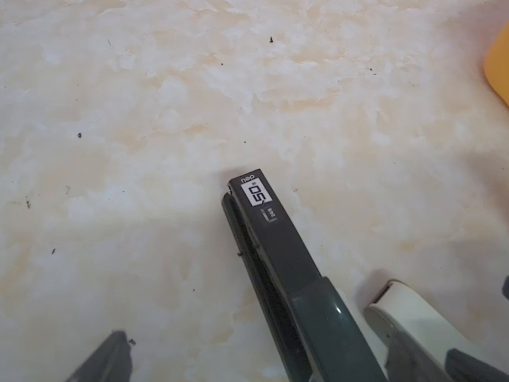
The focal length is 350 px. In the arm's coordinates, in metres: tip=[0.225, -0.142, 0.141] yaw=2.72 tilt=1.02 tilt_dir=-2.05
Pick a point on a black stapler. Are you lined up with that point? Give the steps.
Black stapler: at (287, 272)
Spot straight below the gripper: (228, 369)
Gap right in the picture ≈ 0.029 m
Gap up in the picture ≈ 0.041 m
Picture right, in the arm's axes = (cos(yaw), sin(yaw)) = (cos(2.72), sin(2.72)) = (-0.912, 0.409)
Picture up, in the arm's axes = (-sin(yaw), cos(yaw)) = (-0.409, -0.912)
Move = gap right × picture right + gap up × picture up = 0.029 × (-0.912, 0.409) + 0.041 × (-0.409, -0.912) = (-0.043, -0.026) m
Goal = tip + move = (0.225, -0.142) + (-0.043, -0.026) = (0.182, -0.168) m
Length of the move = √((-0.043)² + (-0.026)²) = 0.050 m
Lined up (within 0.02 m)? 0.050 ≥ 0.02, so no
